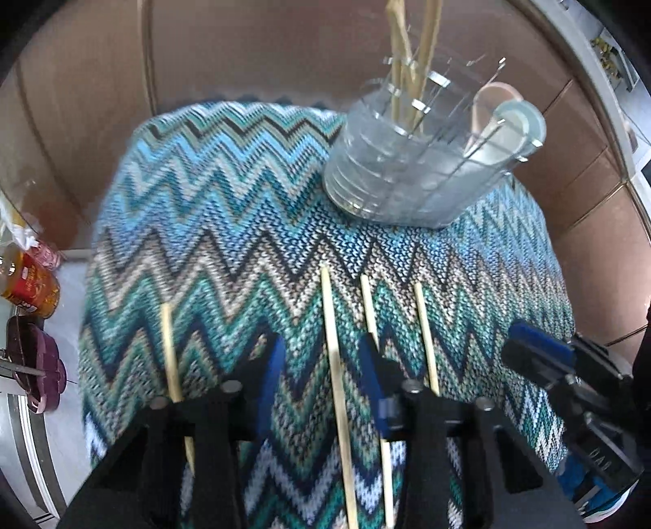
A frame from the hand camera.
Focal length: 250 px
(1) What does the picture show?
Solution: Black and blue gripper fingers reach over a patterned cloth with thin sticks lying on it and a clear utensil holder behind them.
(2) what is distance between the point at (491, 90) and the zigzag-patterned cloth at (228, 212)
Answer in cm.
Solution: 23.1
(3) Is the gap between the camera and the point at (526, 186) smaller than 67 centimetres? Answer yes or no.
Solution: Yes.
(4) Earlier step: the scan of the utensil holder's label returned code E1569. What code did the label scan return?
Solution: E1569
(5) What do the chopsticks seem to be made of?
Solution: They seem to be made of wood.
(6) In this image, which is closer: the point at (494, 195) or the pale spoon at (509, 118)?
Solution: pale spoon at (509, 118)
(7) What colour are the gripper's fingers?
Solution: They are mostly black with some blue parts.
